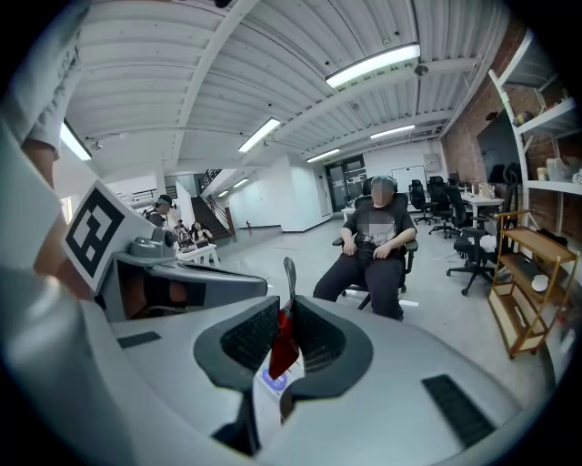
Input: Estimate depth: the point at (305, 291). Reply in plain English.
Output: It's about 1.60 metres away.
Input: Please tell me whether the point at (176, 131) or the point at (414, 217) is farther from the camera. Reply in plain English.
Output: The point at (414, 217), it's more distant.
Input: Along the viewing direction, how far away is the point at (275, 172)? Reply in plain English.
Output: I'd say 4.77 metres.
